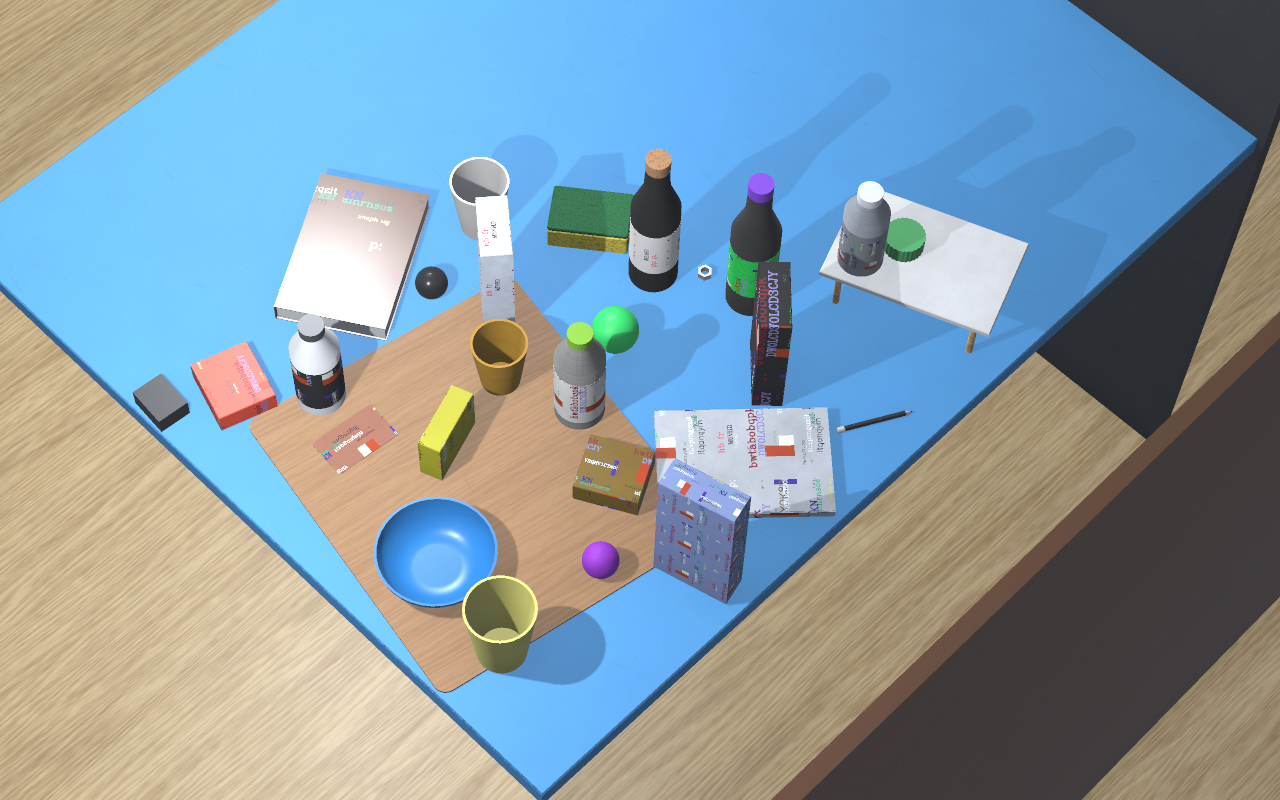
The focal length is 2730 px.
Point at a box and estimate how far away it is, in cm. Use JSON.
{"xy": [446, 432], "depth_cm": 311.3}
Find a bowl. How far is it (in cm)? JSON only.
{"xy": [435, 551], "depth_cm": 310.4}
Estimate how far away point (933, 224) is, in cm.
327.6
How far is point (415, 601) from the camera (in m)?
3.03
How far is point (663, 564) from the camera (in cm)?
308.6
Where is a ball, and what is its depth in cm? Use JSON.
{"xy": [616, 329], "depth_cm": 321.0}
